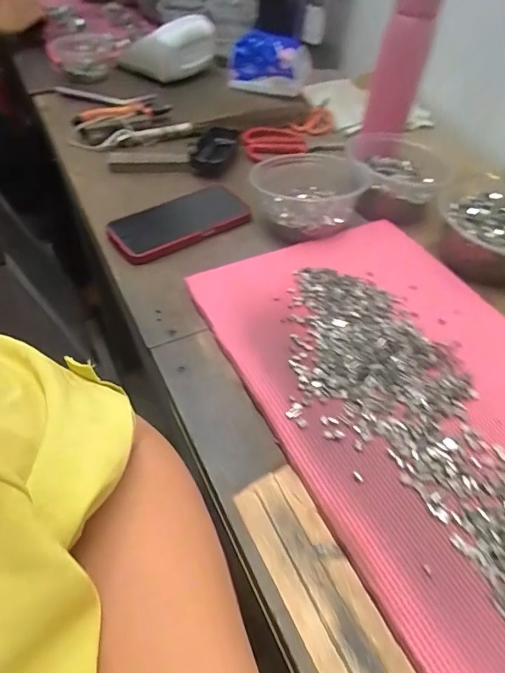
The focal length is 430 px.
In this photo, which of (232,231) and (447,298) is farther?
(232,231)

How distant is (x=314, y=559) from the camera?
0.290 m

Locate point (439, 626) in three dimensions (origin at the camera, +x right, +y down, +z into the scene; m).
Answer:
(0.112, 0.173, 0.257)

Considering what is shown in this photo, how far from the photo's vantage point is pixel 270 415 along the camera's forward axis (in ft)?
1.142

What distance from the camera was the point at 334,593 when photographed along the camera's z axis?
0.277 metres

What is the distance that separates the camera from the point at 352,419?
342 millimetres

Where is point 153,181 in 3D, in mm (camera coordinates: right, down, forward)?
(-139, -217, 603)

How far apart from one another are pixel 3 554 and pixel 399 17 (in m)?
0.625

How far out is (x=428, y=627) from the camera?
25.7cm

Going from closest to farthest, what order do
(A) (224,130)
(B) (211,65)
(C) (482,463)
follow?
(C) (482,463)
(A) (224,130)
(B) (211,65)

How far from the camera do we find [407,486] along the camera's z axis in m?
0.310

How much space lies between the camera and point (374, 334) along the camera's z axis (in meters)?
0.392

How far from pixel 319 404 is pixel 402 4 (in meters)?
0.469

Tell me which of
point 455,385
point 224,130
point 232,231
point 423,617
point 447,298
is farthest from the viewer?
point 224,130

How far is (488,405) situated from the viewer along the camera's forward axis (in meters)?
0.357

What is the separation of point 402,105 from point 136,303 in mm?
471

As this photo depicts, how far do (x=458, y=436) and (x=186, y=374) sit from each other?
0.755 feet

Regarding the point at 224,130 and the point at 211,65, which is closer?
the point at 224,130

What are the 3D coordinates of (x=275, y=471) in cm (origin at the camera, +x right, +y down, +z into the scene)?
(1.8, 10.3, 32.8)

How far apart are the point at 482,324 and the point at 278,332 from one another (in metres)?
0.200

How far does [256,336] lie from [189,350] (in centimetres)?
6.4

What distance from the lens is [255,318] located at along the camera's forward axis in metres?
0.412

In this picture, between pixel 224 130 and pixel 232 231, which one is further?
pixel 224 130
